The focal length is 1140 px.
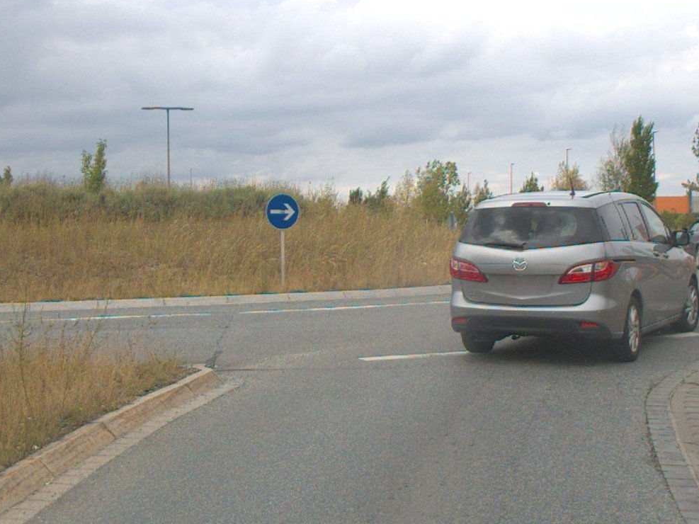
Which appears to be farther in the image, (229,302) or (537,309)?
(229,302)

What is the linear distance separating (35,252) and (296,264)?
4982mm

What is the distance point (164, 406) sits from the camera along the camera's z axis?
28.3 feet

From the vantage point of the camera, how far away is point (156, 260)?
21.2m

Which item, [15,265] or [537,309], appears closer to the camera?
[537,309]

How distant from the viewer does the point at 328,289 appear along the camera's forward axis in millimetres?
18992

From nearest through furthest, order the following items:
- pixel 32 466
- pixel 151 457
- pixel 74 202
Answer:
pixel 32 466
pixel 151 457
pixel 74 202

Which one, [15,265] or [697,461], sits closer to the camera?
[697,461]

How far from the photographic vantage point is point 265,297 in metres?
18.0

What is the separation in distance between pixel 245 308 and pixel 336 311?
1.49 m

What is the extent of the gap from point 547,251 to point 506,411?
8.16 ft

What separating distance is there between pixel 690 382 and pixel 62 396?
212 inches

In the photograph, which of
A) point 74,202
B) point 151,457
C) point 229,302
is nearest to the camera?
point 151,457

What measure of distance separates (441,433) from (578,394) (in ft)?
6.42

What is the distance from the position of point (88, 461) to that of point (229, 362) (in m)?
4.19

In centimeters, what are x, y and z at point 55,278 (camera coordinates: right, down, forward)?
(-504, 27, 1941)

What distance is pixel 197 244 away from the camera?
72.8 ft

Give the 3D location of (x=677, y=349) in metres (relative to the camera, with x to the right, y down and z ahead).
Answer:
(3.38, 0.86, 12.04)

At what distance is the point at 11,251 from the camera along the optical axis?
20.8 metres

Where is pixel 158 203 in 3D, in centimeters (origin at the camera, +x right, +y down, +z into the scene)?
(-421, -123, 2496)

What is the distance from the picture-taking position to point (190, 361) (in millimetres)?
11304

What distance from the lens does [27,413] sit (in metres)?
7.17

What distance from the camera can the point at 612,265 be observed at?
10.6 meters
